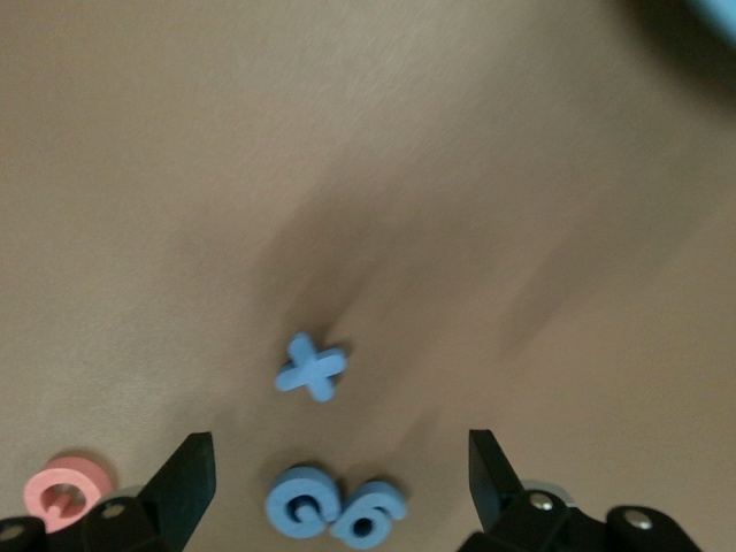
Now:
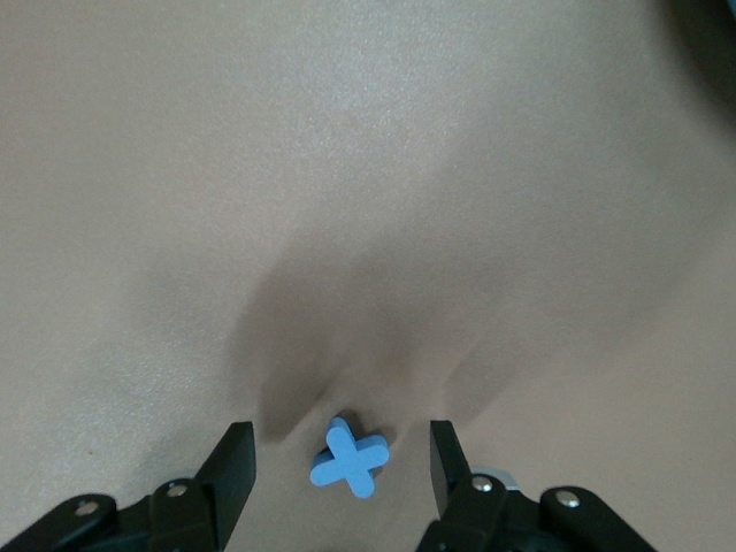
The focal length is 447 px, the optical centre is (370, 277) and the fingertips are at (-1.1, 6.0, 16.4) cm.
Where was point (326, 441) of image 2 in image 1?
[289, 351]
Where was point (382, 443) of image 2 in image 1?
[339, 354]
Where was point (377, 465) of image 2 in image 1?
[335, 372]
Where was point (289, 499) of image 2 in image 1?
[259, 404]
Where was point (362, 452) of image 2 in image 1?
[321, 361]
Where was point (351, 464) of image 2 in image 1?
[311, 371]
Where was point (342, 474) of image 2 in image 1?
[303, 380]
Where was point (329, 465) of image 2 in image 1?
[292, 372]
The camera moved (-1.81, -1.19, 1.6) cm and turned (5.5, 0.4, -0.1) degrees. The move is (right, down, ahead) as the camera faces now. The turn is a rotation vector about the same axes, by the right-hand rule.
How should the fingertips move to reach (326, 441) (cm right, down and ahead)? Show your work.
Match in image 1: (289, 351)
Lens distortion: small
With the camera's turn undone = (289, 351) rotated by (-5.5, -0.4, 0.1) degrees = (284, 396)
Shift in y = 396 - 441 = -45 px
Pixels from centre = 396 - 277 = 119 px
Depth = (focal length · move down - pixels from centre · move ahead) / shift = (447 · (-1.19) - 119 · 1.6) / (-45) = (-531.93 - 190.4) / (-45) = -722.33 / (-45) = 16.1 cm
Right of the camera = (x - centre x) · depth / focal length = (326 - 370) · 16.1 / 447 = -1.6 cm
Down from the camera = (y - centre y) · depth / focal length = (441 - 277) · 16.1 / 447 = 5.9 cm
From the fingertips = (right, down, depth) - fingertips = (-1.6, 5.9, 16.1) - (-1.1, 6.0, 16.4) = (-0.5, -0.1, -0.3) cm
If I closed now, would that point be between the fingertips? yes
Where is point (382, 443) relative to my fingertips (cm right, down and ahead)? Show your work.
Match in image 1: (339, 354)
Lens distortion: small
With the camera's turn undone = (339, 354) rotated by (-5.5, -0.4, 0.1) degrees = (335, 399)
Shift in x = 335 - 382 = -47 px
Pixels from centre = 335 - 370 = -35 px
Depth = (focal length · move right - pixels from centre · move ahead) / shift = (447 · (-1.81) - (-35) · 1.6) / (-47) = (-809.07 - (-56)) / (-47) = -753.07 / (-47) = 16.0 cm
Right of the camera = (x - centre x) · depth / focal length = (382 - 370) · 16.0 / 447 = 0.4 cm
Down from the camera = (y - centre y) · depth / focal length = (443 - 277) · 16.0 / 447 = 5.9 cm
From the fingertips = (right, down, depth) - fingertips = (0.4, 5.9, 16.0) - (-1.1, 6.0, 16.4) = (1.5, -0.1, -0.4) cm
If I closed now, would that point be between the fingertips? yes
